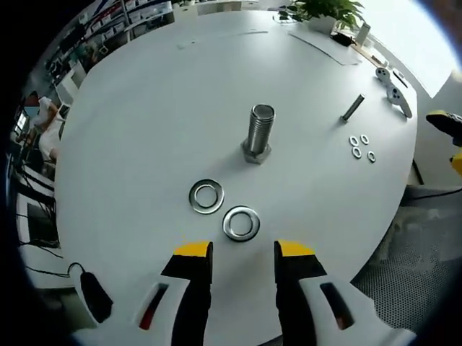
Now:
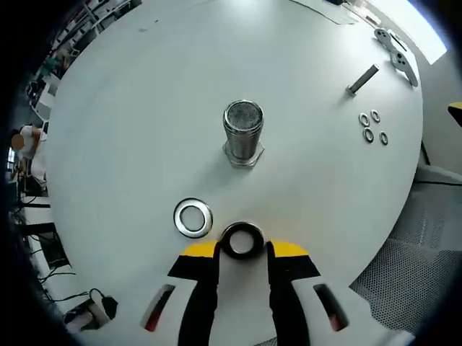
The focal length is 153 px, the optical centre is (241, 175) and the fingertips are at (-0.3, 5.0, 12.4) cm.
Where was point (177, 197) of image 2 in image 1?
[196, 178]
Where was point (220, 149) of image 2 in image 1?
[238, 146]
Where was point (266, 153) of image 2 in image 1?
[272, 155]
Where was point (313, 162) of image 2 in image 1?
[308, 167]
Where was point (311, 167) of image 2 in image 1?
[307, 171]
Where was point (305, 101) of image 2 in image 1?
[305, 123]
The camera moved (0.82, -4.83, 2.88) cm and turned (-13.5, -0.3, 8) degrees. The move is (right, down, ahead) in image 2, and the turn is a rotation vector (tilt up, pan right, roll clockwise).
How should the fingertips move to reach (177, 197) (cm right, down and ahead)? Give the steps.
Same point in image 1: (196, 178)
Lens distortion: small
With the camera's turn undone = (196, 178) rotated by (13.5, 0.3, -8) degrees = (194, 148)
Shift in y = 148 - 197 = -49 px
Pixels from centre = 148 - 175 = -27 px
Depth = (focal length * move down - pixels from centre * move ahead) / shift = (153 * (-4.83) - (-27) * 2.88) / (-49) = (-738.99 - (-77.76)) / (-49) = -661.23 / (-49) = 13.5 cm
Right of the camera: about -6.0 cm
Down from the camera: about 2.1 cm
From the fingertips = (right, down, depth) - fingertips = (-6.0, 2.1, 13.5) - (-0.3, 5.0, 12.4) = (-5.7, -2.9, 1.1) cm
Would closing now pinch that exact spot? no
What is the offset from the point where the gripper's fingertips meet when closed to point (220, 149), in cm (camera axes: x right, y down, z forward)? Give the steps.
Same point in image 1: (238, 146)
Lens distortion: small
With the camera's turn undone = (238, 146) rotated by (13.5, 0.3, -8) degrees = (232, 107)
Shift in y = 107 - 149 = -42 px
Pixels from centre = 107 - 175 = -68 px
Depth = (focal length * move down - pixels from centre * move ahead) / shift = (153 * (-4.83) - (-68) * 2.88) / (-42) = (-738.99 - (-195.84)) / (-42) = -543.15 / (-42) = 12.9 cm
Right of the camera = (x - centre x) * depth / focal length = (220 - 241) * 12.9 / 153 = -1.8 cm
Down from the camera = (y - centre y) * depth / focal length = (149 - 175) * 12.9 / 153 = -2.2 cm
From the fingertips = (right, down, depth) - fingertips = (-1.8, -2.2, 12.9) - (-0.3, 5.0, 12.4) = (-1.5, -7.2, 0.5) cm
Would closing now pinch that exact spot? no
